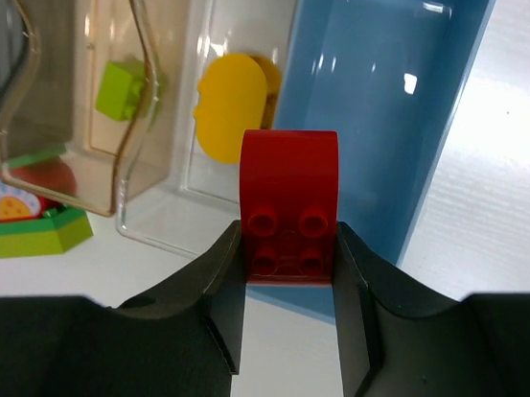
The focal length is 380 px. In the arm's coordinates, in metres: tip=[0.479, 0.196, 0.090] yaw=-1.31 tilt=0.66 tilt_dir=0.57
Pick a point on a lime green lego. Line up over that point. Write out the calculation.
Lime green lego: at (54, 234)
Going straight down, the gripper lands at: (289, 226)
Error right in the picture ≈ -0.194 m
Error up in the picture ≈ -0.052 m
Picture right, in the arm's axes = (cos(yaw), sin(yaw)) = (cos(-1.31), sin(-1.31)) = (0.258, -0.966)
Picture up, in the arm's axes = (-sin(yaw), cos(yaw)) = (0.966, 0.258)
Move = error right × picture right + error up × picture up = -0.194 × (0.258, -0.966) + (-0.052) × (0.966, 0.258) = (-0.100, 0.174) m
Goal = tip + move = (0.479, 0.196) + (-0.100, 0.174) = (0.379, 0.370) m
Distance to move = √((-0.100)² + 0.174²) = 0.201 m
Lined up before moving (within 0.02 m)? 0.201 ≥ 0.02, so no
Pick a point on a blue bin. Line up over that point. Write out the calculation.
Blue bin: at (388, 30)
Going straight down, the gripper lands at: (289, 226)
Error right in the picture ≈ 0.035 m
Error up in the picture ≈ 0.084 m
Picture right, in the arm's axes = (cos(yaw), sin(yaw)) = (cos(-1.31), sin(-1.31)) = (0.258, -0.966)
Picture up, in the arm's axes = (-sin(yaw), cos(yaw)) = (0.966, 0.258)
Move = error right × picture right + error up × picture up = 0.035 × (0.258, -0.966) + 0.084 × (0.966, 0.258) = (0.090, -0.012) m
Goal = tip + move = (0.479, 0.196) + (0.090, -0.012) = (0.569, 0.184) m
Distance to move = √(0.090² + (-0.012)²) = 0.091 m
Lined up before moving (within 0.02 m)? 0.091 ≥ 0.02, so no
